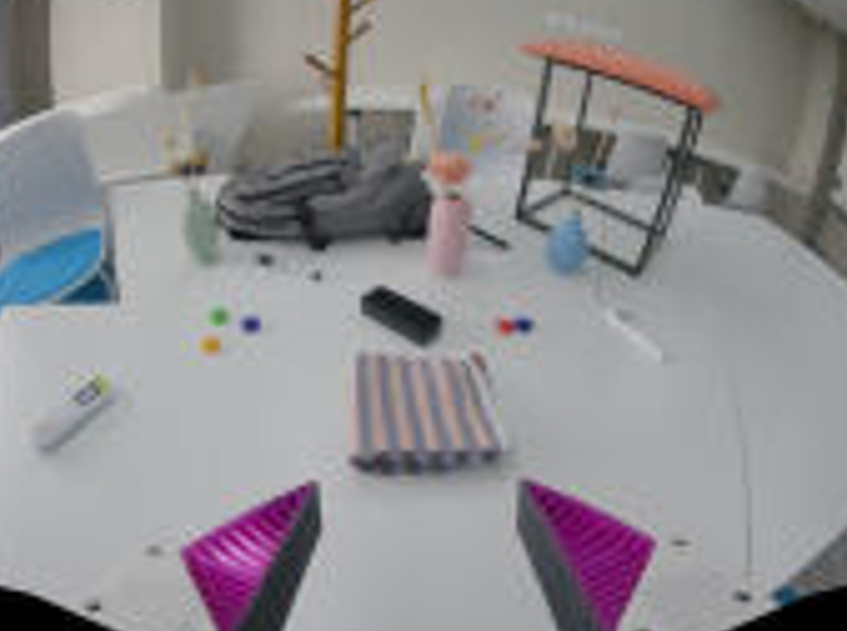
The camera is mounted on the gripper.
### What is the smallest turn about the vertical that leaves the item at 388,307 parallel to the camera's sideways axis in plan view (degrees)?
34°

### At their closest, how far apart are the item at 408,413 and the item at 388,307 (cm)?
5.0 centimetres

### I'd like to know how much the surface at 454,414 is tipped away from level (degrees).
7°

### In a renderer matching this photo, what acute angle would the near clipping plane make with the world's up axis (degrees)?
38°

